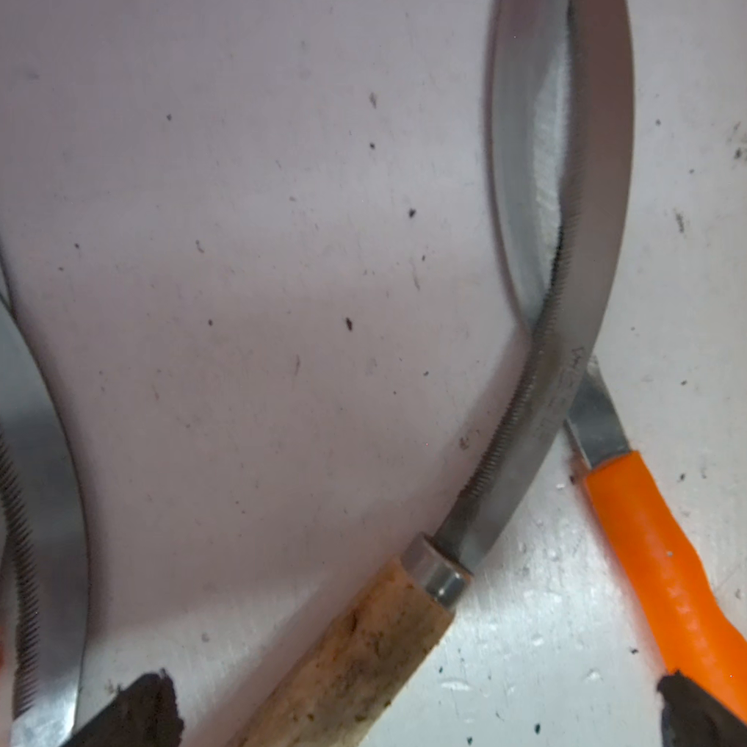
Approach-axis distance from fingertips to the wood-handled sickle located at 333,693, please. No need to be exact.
About 0.01 meters.
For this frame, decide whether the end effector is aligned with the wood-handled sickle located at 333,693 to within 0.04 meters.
Yes.
